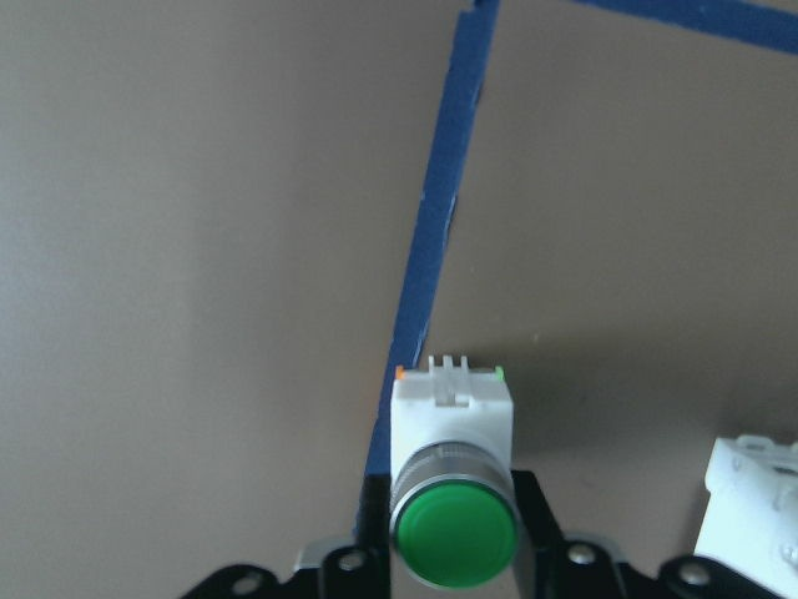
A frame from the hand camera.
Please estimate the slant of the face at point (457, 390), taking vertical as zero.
1°

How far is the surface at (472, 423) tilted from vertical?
74°

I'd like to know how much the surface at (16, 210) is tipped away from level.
0°

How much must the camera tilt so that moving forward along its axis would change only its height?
14°

